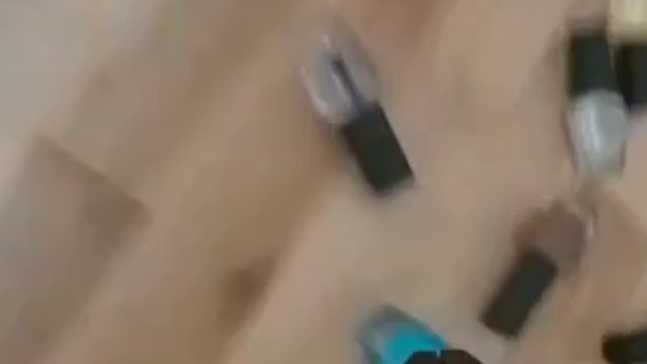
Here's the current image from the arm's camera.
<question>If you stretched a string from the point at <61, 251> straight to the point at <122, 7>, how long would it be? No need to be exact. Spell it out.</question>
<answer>Eighty millimetres</answer>
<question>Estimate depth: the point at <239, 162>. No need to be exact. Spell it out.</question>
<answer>Two hundred twenty-six millimetres</answer>
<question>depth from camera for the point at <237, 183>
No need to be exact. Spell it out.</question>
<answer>Two hundred twenty-five millimetres</answer>
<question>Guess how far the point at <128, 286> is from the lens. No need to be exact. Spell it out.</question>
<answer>Two hundred eight millimetres</answer>
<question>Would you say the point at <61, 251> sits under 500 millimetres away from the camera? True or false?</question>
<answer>True</answer>
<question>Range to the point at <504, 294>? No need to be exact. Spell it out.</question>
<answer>Two hundred forty-two millimetres</answer>
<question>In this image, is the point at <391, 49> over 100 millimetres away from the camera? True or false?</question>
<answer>True</answer>
